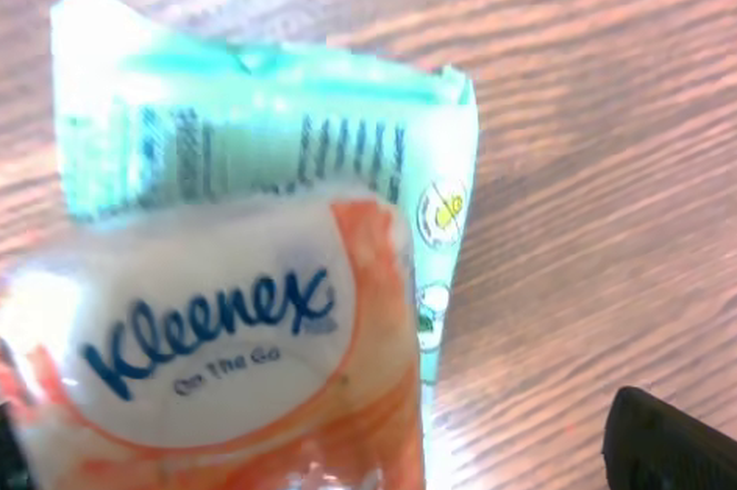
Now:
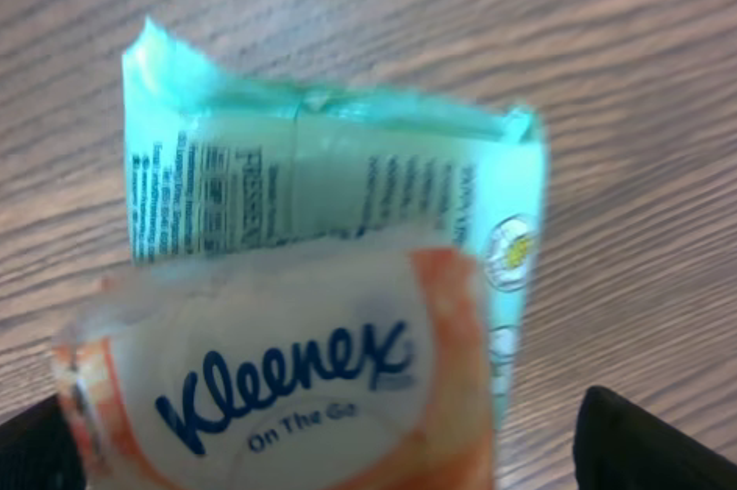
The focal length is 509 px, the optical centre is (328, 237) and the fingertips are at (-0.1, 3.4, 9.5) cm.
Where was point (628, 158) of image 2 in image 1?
[570, 133]
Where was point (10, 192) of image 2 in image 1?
out of view
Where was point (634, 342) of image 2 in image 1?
[576, 309]
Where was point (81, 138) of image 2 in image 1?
[27, 107]
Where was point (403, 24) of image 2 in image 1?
out of view
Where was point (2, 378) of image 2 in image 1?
out of view
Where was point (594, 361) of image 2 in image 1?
[538, 328]
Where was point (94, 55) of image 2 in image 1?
[37, 21]
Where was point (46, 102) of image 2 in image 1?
out of view
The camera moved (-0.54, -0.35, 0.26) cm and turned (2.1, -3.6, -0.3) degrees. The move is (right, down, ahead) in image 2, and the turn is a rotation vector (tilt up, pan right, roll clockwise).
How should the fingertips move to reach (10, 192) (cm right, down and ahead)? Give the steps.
Same point in image 1: out of view, so can't triangulate
Estimated depth ≈ 17.8 cm
Right of the camera ≈ -11.3 cm
Down from the camera ≈ -1.6 cm
Offset = (right, down, depth) − fingertips = (-11.3, -1.6, 17.8) − (-0.1, 3.4, 9.5) = (-11.2, -5.0, 8.3) cm
If I closed now, would that point be between the fingertips? no
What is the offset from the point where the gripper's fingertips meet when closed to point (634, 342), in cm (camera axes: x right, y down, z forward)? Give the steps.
Same point in image 1: (576, 309)
Lens distortion: small, but there's too little parallax to triangulate reliably
Estimated depth ≈ 21.1 cm
Right of the camera = (x − centre x) × depth ÷ focal length = (634 − 328) × 21.1 ÷ 509 = 12.7 cm
Down from the camera = (y − centre y) × depth ÷ focal length = (342 − 237) × 21.1 ÷ 509 = 4.4 cm
Offset = (right, down, depth) − fingertips = (12.7, 4.4, 21.1) − (-0.1, 3.4, 9.5) = (12.8, 1.0, 11.6) cm
If I closed now, would that point be between the fingertips? no
